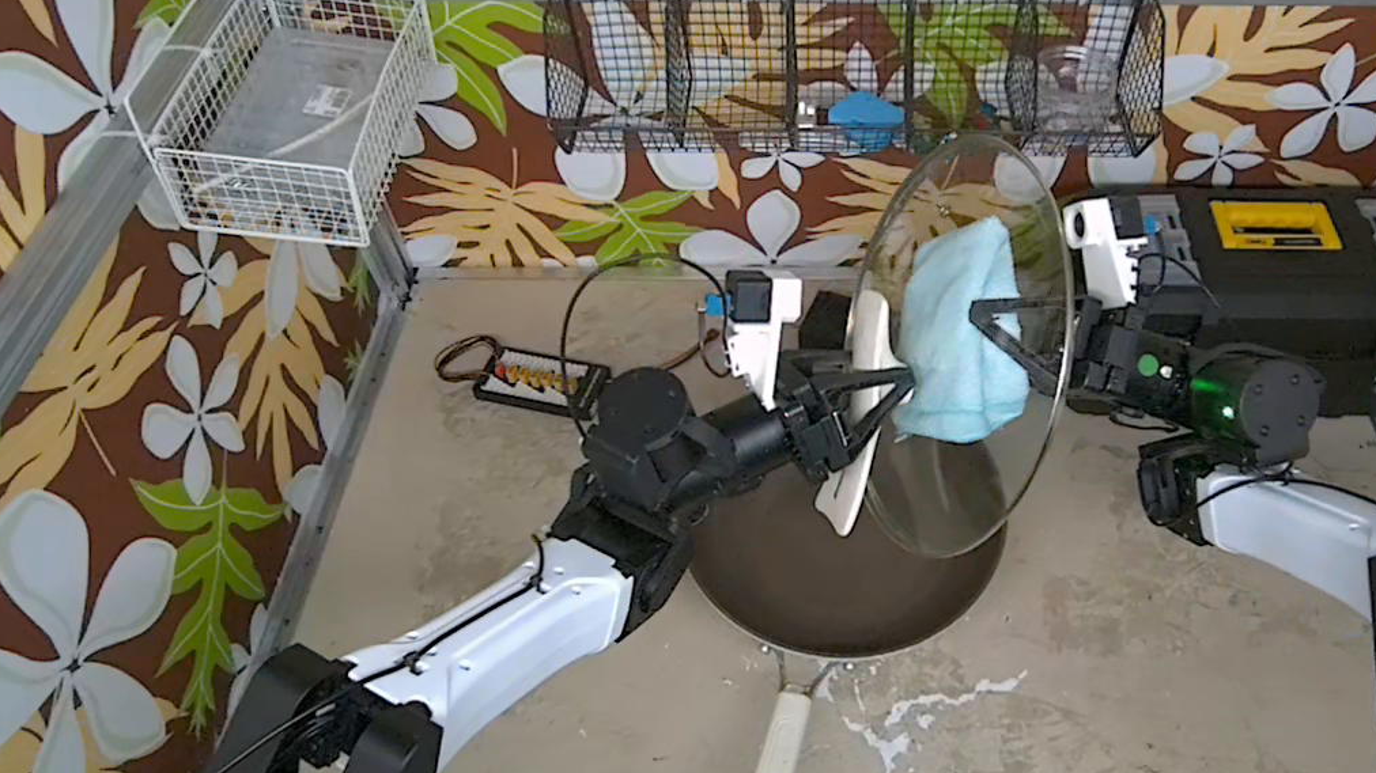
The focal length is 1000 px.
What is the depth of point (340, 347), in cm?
114.4
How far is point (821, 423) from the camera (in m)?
0.672
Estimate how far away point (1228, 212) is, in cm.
104.4
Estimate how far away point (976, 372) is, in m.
0.680
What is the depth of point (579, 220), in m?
1.224
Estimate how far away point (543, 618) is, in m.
0.554
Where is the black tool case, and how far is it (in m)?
(1352, 277), 0.999 m
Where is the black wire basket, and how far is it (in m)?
(797, 42), 0.986 m
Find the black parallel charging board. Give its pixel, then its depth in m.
(517, 378), 1.108 m
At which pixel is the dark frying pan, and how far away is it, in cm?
(815, 594), 90.7 cm
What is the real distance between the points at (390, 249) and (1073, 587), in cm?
88.3
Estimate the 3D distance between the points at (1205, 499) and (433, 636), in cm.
49.5
